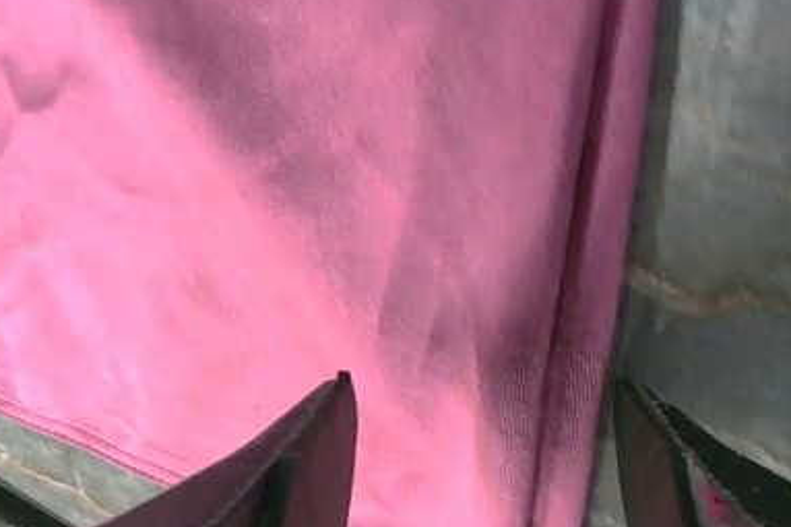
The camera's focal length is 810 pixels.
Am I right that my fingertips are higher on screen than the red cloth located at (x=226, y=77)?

no

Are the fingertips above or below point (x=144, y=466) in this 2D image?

above

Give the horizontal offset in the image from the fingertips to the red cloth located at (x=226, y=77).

0.054 m to the left

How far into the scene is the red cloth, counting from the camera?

0.168 m

